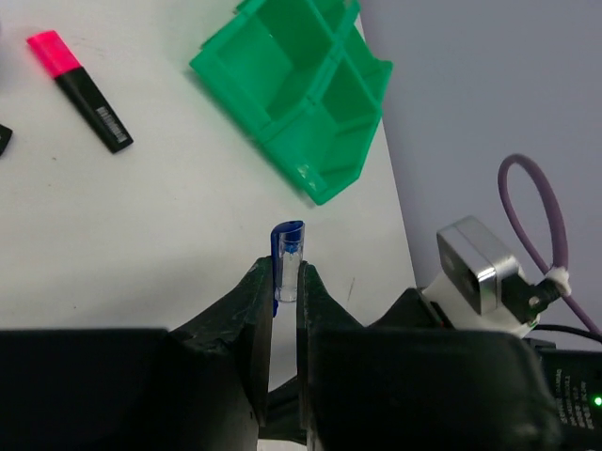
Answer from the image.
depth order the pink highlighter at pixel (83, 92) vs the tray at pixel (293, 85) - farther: the tray
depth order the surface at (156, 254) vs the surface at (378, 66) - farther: the surface at (378, 66)
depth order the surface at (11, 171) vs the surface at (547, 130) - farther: the surface at (547, 130)
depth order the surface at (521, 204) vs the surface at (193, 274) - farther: the surface at (521, 204)
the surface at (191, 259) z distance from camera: 37.7 centimeters
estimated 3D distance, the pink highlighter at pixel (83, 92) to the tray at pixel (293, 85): 26.1 centimeters
